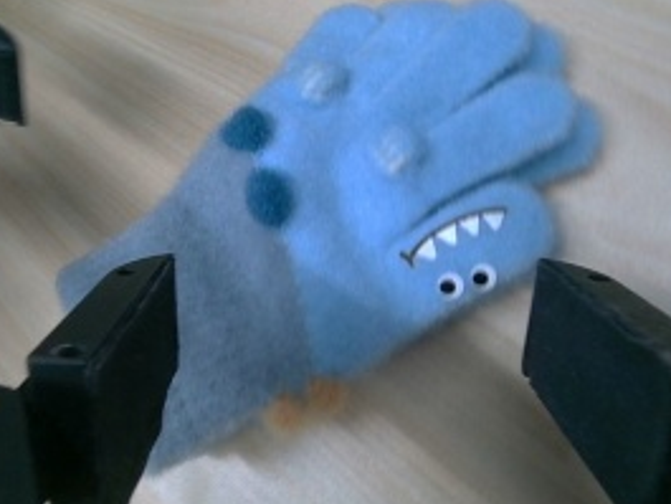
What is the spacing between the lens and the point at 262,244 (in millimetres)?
132

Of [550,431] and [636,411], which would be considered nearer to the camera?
[636,411]

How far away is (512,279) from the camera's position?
0.428 ft

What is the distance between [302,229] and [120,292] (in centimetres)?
5.8

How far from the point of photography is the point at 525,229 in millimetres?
125

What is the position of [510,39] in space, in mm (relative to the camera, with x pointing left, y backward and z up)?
(-43, -138, 52)

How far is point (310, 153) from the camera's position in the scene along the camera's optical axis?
136 millimetres

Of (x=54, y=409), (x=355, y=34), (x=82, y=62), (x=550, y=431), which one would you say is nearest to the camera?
(x=54, y=409)

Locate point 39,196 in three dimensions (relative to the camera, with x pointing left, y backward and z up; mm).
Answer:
(106, -189, 20)

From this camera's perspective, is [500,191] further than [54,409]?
Yes

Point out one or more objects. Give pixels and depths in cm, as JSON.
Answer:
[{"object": "glove", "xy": [370, 201], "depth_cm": 13.2}]

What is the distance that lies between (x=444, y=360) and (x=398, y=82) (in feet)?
0.229

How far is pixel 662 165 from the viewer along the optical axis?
0.129m

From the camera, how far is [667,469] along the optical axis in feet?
0.228

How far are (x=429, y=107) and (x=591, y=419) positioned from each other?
84 mm

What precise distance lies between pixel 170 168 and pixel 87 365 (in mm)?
121

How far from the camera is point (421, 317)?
0.412ft

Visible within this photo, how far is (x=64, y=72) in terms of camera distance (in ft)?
0.675
